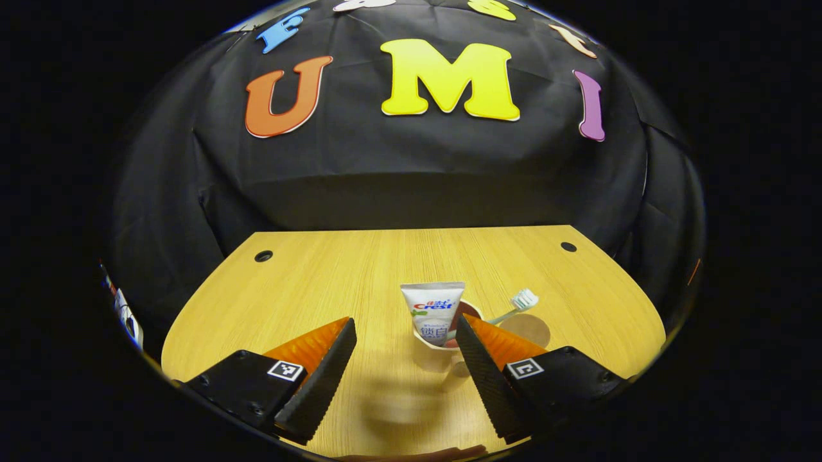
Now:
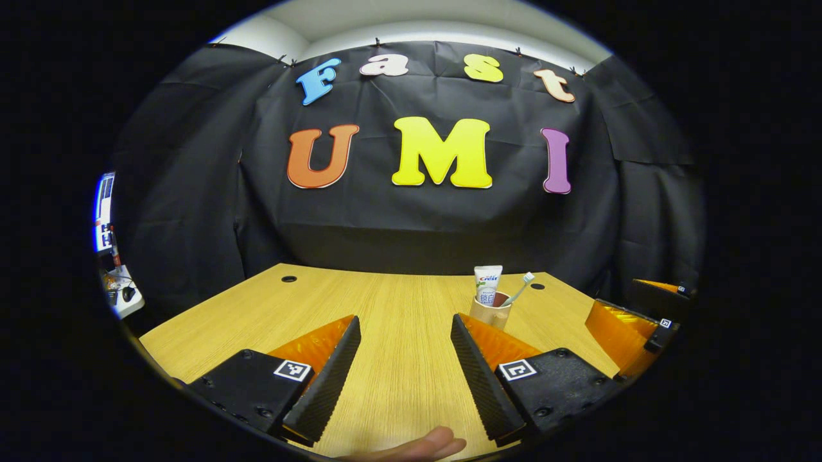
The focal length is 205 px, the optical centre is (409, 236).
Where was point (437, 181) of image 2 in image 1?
[445, 108]
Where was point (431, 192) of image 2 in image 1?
[438, 123]
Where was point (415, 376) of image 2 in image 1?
hidden
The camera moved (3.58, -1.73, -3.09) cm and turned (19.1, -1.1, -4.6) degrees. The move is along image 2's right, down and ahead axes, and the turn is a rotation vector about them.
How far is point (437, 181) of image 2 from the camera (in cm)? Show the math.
Same point in image 1: (445, 108)
Lens distortion: too large to triangulate
Estimated depth ≈ 51.3 cm
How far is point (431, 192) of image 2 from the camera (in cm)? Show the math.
Same point in image 1: (438, 123)
Lens distortion: too large to triangulate
Estimated depth ≈ 52.6 cm
